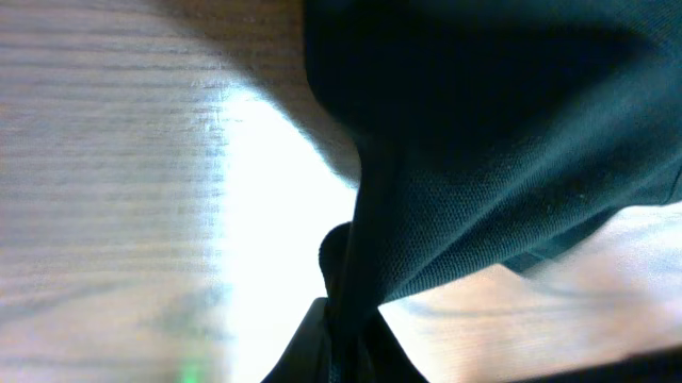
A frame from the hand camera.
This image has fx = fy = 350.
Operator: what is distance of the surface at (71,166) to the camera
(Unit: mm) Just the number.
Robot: 109
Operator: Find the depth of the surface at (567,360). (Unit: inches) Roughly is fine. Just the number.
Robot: 12
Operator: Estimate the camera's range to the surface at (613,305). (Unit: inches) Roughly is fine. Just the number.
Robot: 10
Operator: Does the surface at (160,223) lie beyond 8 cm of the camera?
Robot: Yep
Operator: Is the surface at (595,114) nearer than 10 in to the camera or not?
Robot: Yep
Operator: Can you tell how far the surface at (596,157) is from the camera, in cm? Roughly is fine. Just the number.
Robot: 13
